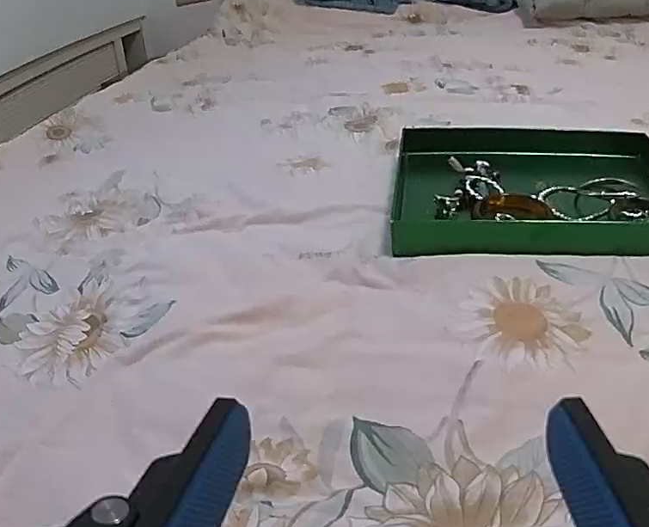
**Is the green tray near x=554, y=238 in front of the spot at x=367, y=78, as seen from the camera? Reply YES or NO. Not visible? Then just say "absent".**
YES

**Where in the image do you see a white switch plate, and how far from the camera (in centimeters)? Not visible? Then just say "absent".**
absent

